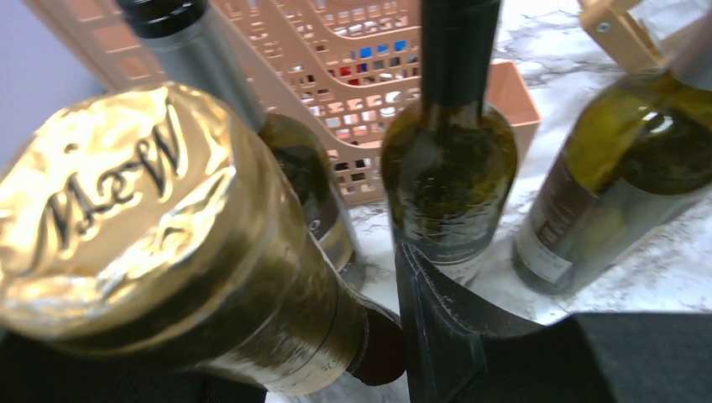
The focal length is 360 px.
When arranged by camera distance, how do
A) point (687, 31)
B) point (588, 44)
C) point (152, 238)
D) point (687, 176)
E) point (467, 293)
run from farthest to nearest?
point (588, 44) → point (687, 31) → point (687, 176) → point (467, 293) → point (152, 238)

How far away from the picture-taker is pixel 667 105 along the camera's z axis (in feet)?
0.523

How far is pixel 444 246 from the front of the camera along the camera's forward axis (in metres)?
0.211

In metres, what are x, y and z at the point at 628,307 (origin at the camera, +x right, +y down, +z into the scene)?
(0.234, 0.088, 0.313)

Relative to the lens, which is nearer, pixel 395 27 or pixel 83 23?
pixel 83 23

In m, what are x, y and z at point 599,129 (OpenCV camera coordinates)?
(0.123, -0.039, 0.185)

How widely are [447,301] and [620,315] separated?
0.054 metres

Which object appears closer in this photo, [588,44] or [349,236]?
[349,236]

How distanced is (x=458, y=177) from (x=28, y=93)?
0.587 metres

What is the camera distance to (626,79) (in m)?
0.181

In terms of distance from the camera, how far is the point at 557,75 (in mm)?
457

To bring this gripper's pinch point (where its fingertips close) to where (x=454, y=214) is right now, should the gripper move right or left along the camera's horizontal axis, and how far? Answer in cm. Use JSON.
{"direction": "right", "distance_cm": 5.5}

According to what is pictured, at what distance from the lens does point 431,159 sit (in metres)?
0.168

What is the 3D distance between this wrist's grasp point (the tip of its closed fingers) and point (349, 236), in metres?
0.120

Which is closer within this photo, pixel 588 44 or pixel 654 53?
pixel 654 53

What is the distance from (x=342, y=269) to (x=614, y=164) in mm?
187

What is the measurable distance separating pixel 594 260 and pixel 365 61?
1.065 feet

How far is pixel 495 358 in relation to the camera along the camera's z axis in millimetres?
47

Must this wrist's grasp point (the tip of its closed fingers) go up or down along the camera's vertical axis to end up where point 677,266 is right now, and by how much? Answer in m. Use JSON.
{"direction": "down", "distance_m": 0.036}

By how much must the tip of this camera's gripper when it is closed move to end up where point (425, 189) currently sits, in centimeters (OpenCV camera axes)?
(3.9, -2.7, 2.8)

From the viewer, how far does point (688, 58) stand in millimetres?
148

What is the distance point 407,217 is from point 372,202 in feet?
0.665

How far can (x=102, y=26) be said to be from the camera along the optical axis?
206 millimetres

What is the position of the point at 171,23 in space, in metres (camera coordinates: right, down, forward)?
(-0.062, -0.060, 0.119)

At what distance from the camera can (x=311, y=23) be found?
15.29 inches

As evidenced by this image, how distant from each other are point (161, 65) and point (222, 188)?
120 millimetres

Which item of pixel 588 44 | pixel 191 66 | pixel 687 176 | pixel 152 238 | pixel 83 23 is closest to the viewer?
pixel 152 238
